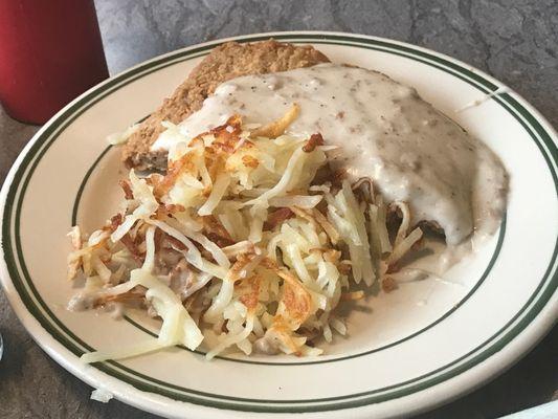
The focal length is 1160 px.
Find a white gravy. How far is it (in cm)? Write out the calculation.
Location: (375, 139)
Edge pixels: (224, 83), (504, 193)
Size in pixels = sqrt((504 - 224)^2 + (193 - 83)^2) = 301 px
Real size: about 16.0 cm
Distance from the camera = focal length * real size / size in pixels = 1160 * 16.0 / 301 = 61.7 cm
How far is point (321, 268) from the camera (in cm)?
56.1
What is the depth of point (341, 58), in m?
0.706
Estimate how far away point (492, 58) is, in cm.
76.7
